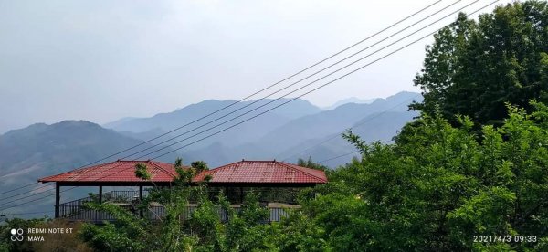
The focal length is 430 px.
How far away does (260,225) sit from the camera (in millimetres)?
9828

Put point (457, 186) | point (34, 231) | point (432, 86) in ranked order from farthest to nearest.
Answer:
point (432, 86)
point (34, 231)
point (457, 186)

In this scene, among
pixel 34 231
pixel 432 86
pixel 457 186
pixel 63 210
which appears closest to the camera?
pixel 457 186

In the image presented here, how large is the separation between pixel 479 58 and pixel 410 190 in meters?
15.4

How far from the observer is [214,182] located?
20.5 metres

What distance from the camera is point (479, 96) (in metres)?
19.7

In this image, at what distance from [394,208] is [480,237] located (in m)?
1.47

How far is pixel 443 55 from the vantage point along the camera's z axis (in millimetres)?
27109

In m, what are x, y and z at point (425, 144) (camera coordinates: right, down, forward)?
(3.04, 0.38, 8.67)

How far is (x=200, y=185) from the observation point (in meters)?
11.1

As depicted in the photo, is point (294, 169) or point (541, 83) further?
point (294, 169)

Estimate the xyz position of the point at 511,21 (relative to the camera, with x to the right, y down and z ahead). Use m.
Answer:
(10.77, -4.75, 19.61)

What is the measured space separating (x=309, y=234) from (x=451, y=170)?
319 centimetres

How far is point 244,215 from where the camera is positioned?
10086 millimetres

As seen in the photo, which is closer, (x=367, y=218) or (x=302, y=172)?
(x=367, y=218)

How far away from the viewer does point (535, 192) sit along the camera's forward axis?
6.16 meters

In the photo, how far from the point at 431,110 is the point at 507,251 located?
1775 cm

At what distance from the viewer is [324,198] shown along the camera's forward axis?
356 inches

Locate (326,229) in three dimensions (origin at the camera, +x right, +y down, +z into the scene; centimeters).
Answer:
(100, 198, 823)

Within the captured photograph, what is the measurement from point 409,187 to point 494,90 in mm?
14488

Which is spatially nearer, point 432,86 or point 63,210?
point 63,210

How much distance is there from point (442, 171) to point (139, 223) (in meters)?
6.72

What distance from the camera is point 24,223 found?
1852 cm
